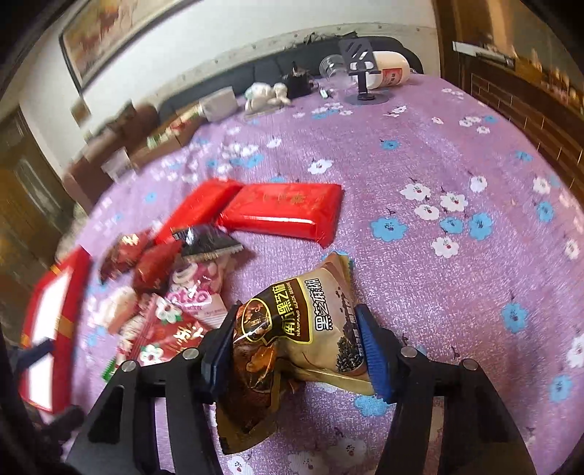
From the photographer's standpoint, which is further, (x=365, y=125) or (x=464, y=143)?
(x=365, y=125)

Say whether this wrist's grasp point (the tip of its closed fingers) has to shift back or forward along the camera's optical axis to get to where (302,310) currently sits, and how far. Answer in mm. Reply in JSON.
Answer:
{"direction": "back", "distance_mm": 34}

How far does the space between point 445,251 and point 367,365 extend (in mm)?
99

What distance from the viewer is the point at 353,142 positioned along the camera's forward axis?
0.24m

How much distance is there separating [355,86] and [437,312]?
1.555 ft

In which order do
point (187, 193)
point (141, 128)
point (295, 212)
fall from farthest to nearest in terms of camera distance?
1. point (141, 128)
2. point (187, 193)
3. point (295, 212)

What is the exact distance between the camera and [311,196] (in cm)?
17.2

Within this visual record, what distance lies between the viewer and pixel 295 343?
0.09m

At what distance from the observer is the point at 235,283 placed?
0.524ft

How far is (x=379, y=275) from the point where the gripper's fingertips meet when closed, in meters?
0.06

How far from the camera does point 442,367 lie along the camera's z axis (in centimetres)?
6.4

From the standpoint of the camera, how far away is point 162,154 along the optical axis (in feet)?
1.33

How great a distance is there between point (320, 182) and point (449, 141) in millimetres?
169

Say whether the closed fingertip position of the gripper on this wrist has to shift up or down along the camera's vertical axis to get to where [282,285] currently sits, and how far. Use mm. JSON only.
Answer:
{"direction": "up", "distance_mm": 21}

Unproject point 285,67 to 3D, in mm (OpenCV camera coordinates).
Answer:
(-76, -1123, 1032)

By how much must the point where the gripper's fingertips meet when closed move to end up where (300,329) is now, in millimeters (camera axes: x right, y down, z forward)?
(0, -3, -36)

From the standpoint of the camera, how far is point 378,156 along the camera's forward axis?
0.690ft

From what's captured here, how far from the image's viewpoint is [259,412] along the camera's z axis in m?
0.08

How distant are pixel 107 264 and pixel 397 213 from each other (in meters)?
0.31

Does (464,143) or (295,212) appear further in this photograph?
(464,143)

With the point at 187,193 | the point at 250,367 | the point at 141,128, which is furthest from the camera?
the point at 141,128

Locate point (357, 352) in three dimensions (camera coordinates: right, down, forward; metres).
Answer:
(0.026, 0.044, 0.089)

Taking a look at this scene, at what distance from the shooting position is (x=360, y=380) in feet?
0.29

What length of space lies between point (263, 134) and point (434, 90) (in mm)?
360

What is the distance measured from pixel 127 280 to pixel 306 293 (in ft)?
0.71

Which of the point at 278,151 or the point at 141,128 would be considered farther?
the point at 141,128

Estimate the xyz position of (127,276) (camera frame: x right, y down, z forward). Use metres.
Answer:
(-0.194, 0.028, 0.201)
